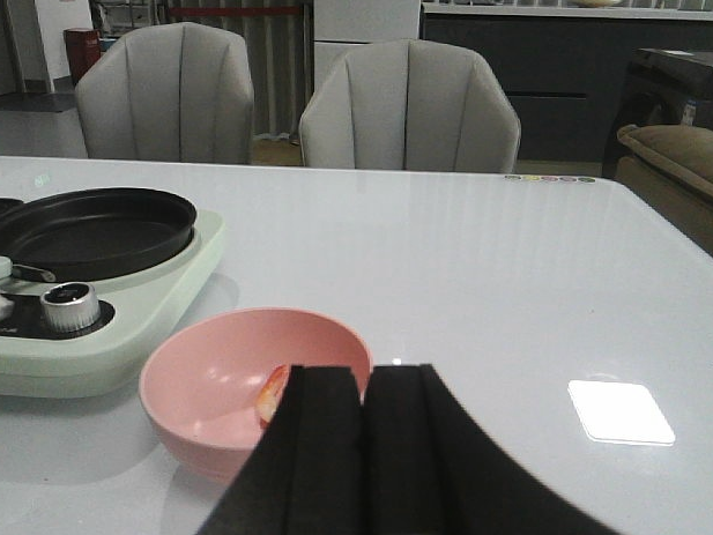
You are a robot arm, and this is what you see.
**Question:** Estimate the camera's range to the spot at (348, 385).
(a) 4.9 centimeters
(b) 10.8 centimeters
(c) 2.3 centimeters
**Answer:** b

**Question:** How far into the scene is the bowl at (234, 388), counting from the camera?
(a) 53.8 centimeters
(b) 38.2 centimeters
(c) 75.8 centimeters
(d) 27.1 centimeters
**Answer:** b

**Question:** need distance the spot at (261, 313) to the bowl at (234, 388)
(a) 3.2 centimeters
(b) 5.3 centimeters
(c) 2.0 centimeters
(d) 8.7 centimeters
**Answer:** b

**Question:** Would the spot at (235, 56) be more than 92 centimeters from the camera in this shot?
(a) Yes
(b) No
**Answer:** a

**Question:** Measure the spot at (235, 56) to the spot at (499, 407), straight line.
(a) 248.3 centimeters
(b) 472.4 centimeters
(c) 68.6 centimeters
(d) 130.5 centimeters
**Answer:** d

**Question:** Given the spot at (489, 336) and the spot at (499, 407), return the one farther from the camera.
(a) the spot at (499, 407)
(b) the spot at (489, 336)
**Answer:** b

